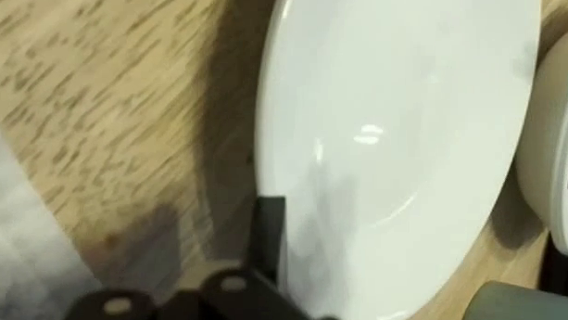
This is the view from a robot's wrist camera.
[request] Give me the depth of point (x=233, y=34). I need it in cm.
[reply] Around 17.7 cm.
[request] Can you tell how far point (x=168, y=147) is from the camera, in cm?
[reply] Around 17.0 cm.
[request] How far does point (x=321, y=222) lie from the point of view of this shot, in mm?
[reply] Around 208 mm.
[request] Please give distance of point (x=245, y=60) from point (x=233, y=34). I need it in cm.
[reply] Around 0.9 cm.
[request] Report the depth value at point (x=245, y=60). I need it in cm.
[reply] Around 18.3 cm.
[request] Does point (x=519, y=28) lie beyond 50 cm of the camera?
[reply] No.
